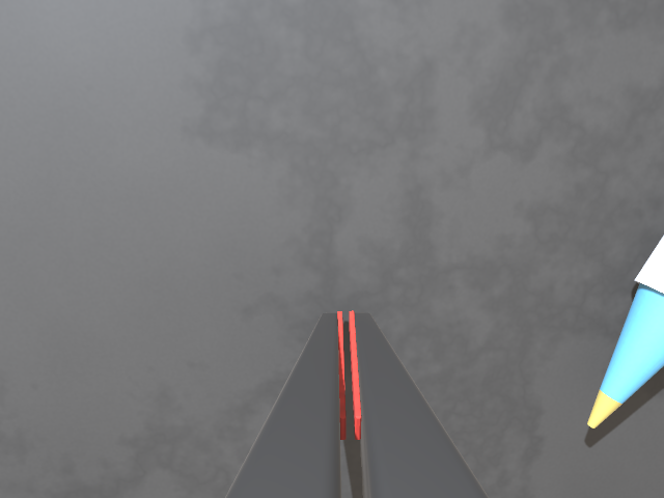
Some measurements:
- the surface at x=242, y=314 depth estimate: 4 inches
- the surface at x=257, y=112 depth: 4 inches
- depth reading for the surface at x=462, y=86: 4 inches
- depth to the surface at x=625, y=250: 4 inches
